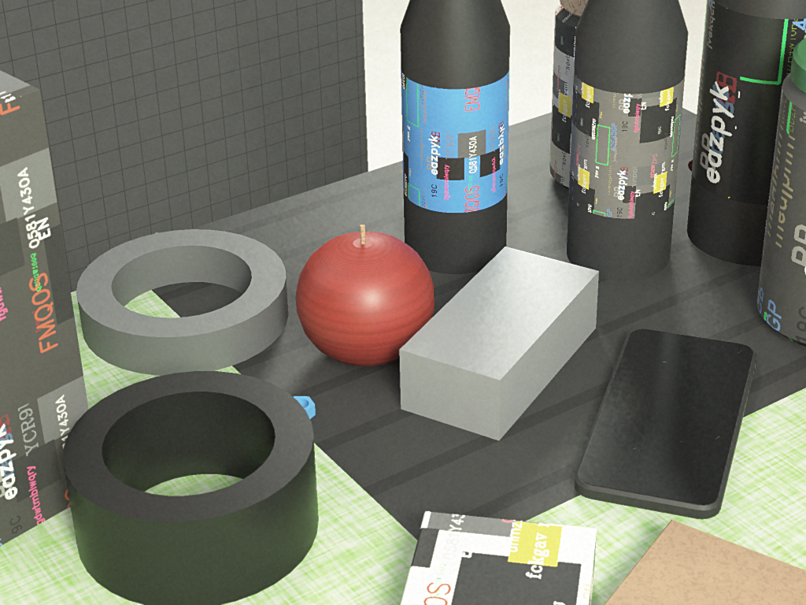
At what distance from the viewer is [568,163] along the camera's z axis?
3.183 feet

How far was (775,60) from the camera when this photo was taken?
0.84 meters

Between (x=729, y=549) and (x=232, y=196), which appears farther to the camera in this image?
(x=232, y=196)

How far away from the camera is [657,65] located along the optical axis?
82.7 centimetres

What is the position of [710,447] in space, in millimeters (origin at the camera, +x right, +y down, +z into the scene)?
(146, 69, 748)

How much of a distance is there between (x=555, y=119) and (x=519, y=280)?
176 mm

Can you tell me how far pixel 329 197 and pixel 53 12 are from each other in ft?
1.16

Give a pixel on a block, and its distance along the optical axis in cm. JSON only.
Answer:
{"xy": [498, 342], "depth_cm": 77.8}

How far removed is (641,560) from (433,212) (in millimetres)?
286

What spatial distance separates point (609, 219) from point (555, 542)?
26.4 centimetres

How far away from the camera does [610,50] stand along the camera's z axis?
82.5 centimetres

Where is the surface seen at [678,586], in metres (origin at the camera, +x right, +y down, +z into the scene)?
(0.113, 0.117, 0.650)

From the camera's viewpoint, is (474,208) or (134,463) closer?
(134,463)

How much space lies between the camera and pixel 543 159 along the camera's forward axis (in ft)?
3.36

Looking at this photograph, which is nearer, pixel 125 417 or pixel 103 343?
pixel 125 417

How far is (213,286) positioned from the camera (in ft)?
2.94

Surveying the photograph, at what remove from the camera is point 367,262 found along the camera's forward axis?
790 millimetres

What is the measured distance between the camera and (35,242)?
66.1 centimetres
